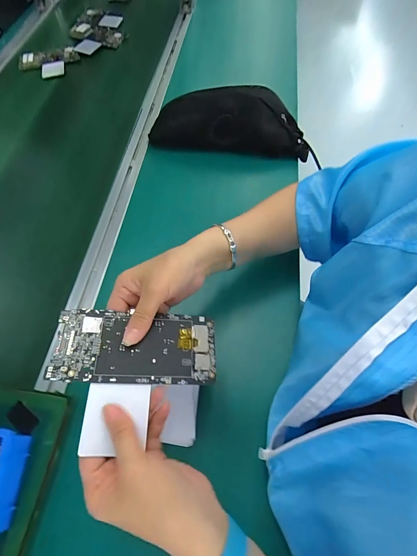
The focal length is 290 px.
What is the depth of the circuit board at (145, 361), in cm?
29.0
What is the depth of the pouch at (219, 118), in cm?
56.0
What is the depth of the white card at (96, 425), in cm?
25.9
